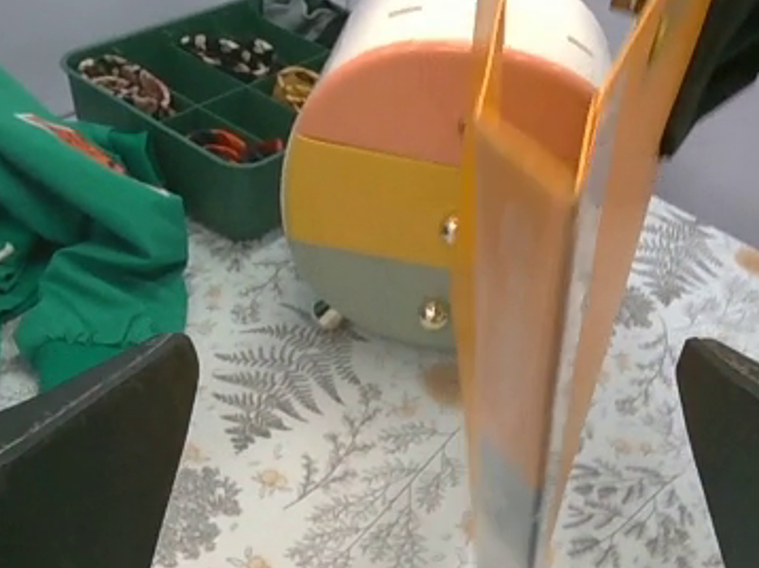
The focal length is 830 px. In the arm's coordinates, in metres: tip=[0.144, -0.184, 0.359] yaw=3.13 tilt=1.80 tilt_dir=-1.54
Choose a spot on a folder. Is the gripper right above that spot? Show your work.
Folder: at (552, 221)
Going straight down, the gripper lands: below the image
Error right in the image ~ 0.012 m
Error up in the image ~ -0.003 m
Image right, in the arm's axes = (cos(yaw), sin(yaw)) = (cos(3.13), sin(3.13)) = (-1.000, 0.012)
Image up, in the arm's axes = (-sin(yaw), cos(yaw)) = (-0.012, -1.000)
Move = error right * image right + error up * image up = 0.012 * (-1.000, 0.012) + (-0.003) * (-0.012, -1.000) = (-0.012, 0.003) m
Target = tip + move = (0.144, -0.184) + (-0.012, 0.003) = (0.132, -0.181) m
Length of the move = sqrt((-0.012)**2 + 0.003**2) = 0.012 m
Lined up (within 0.02 m)? 0.012 < 0.02, so yes
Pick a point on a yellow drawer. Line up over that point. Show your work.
Yellow drawer: at (355, 200)
Going straight down, the gripper lands: below the image
Error right in the image ~ -0.023 m
Error up in the image ~ 0.337 m
Image right, in the arm's axes = (cos(yaw), sin(yaw)) = (cos(3.13), sin(3.13)) = (-1.000, 0.012)
Image up, in the arm's axes = (-sin(yaw), cos(yaw)) = (-0.012, -1.000)
Move = error right * image right + error up * image up = -0.023 * (-1.000, 0.012) + 0.337 * (-0.012, -1.000) = (0.019, -0.337) m
Target = tip + move = (0.144, -0.184) + (0.019, -0.337) = (0.163, -0.521) m
Length of the move = sqrt(0.019**2 + (-0.337)**2) = 0.338 m
Lined up to begin with (within 0.02 m)? 0.338 >= 0.02, so no
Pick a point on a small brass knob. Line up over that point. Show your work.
Small brass knob: at (433, 316)
Going straight down, the gripper lands: below the image
Error right in the image ~ 0.042 m
Error up in the image ~ 0.331 m
Image right, in the arm's axes = (cos(yaw), sin(yaw)) = (cos(3.13), sin(3.13)) = (-1.000, 0.012)
Image up, in the arm's axes = (-sin(yaw), cos(yaw)) = (-0.012, -1.000)
Move = error right * image right + error up * image up = 0.042 * (-1.000, 0.012) + 0.331 * (-0.012, -1.000) = (-0.046, -0.330) m
Target = tip + move = (0.144, -0.184) + (-0.046, -0.330) = (0.098, -0.514) m
Length of the move = sqrt((-0.046)**2 + (-0.330)**2) = 0.333 m
Lined up to begin with (within 0.02 m)? 0.333 >= 0.02, so no
